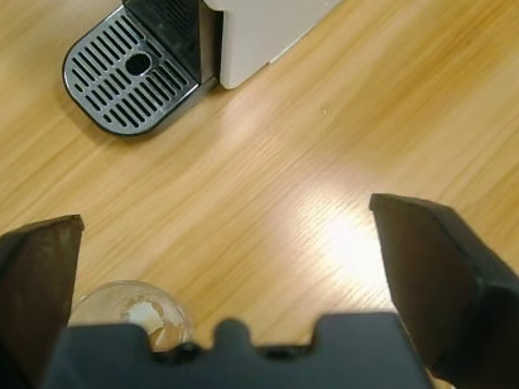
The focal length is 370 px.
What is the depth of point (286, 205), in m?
0.294
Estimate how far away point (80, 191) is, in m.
0.287
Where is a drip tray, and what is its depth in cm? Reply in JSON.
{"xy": [125, 80], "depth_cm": 27.2}
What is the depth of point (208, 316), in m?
0.283
